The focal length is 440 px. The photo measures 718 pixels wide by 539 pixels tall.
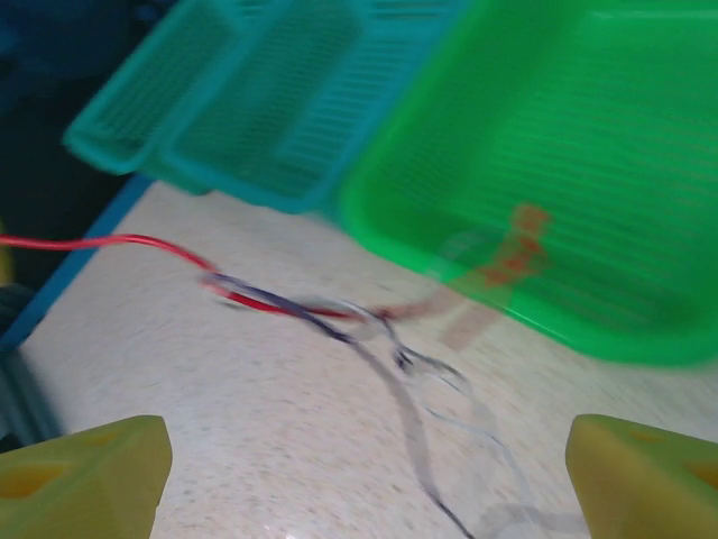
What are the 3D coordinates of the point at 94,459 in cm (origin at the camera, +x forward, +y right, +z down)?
(7.2, -4.4, 3.1)

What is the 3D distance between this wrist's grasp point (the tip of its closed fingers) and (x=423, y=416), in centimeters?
24.6

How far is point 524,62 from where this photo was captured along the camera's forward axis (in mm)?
412

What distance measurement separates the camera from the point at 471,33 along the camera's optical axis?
0.360m

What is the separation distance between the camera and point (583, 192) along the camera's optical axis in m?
0.346

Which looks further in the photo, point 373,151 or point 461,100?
point 461,100

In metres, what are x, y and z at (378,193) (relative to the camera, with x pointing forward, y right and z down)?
(0.340, 0.014, -0.062)

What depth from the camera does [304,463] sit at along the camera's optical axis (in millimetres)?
348

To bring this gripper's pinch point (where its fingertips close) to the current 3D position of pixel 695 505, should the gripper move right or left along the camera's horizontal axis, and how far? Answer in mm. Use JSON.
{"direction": "right", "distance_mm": 44}

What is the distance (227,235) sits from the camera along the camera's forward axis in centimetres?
52.3

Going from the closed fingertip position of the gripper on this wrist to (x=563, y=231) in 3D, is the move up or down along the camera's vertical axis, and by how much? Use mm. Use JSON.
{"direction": "up", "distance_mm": 67}

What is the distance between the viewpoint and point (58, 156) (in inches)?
25.26

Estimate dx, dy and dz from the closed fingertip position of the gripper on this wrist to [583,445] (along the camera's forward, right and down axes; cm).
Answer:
(-0.6, 4.3, 0.0)

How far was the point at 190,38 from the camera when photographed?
2.255ft

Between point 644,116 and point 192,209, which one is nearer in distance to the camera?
point 644,116

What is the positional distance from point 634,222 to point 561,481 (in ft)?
0.617

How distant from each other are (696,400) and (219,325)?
0.402 m

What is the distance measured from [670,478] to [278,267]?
419mm

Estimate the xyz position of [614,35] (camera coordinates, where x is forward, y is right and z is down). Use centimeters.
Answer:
(40.4, 23.6, -22.2)

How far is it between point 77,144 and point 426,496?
610 mm

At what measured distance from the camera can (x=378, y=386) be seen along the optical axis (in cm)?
35.1

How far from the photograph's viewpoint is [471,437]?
30.4cm

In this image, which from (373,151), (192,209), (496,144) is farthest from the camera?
(192,209)

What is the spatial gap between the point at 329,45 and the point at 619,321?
474mm

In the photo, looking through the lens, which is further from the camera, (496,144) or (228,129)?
(228,129)

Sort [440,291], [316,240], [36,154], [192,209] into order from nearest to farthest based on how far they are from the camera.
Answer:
[440,291]
[316,240]
[192,209]
[36,154]

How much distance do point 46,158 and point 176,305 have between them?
343 millimetres
